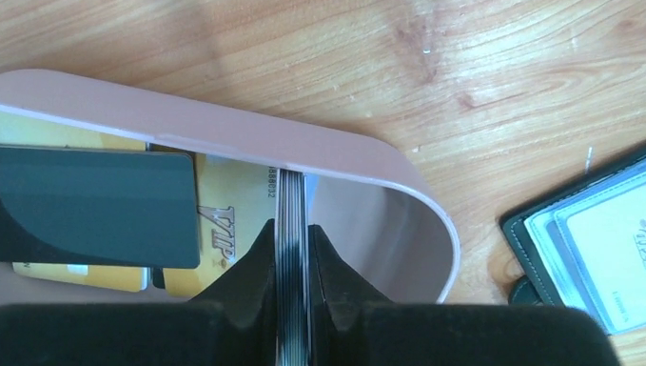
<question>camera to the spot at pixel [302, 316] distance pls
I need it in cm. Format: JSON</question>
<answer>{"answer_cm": 11.7}</answer>
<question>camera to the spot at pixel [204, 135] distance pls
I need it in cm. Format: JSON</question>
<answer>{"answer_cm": 12.3}</answer>
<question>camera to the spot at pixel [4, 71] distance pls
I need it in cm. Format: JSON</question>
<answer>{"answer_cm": 14.3}</answer>
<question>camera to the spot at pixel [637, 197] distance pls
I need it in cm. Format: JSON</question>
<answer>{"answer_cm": 17.7}</answer>
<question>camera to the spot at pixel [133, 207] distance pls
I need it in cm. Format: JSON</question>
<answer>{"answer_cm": 15.6}</answer>
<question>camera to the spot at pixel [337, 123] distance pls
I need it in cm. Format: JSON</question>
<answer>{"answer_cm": 16.4}</answer>
